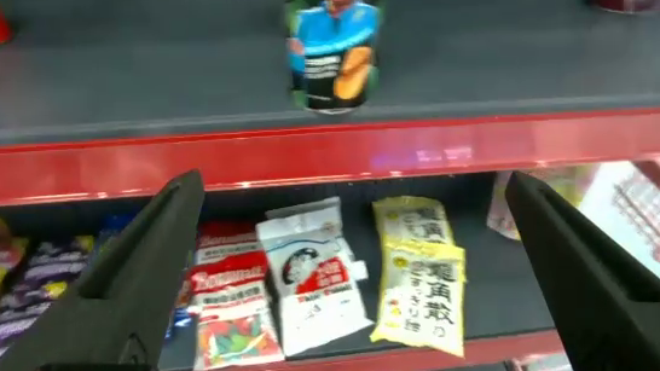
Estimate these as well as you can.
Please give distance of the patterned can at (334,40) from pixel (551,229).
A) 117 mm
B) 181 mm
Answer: B)
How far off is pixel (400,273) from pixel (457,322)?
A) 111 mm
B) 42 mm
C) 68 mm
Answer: A)
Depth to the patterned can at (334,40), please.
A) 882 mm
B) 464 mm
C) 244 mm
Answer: C)
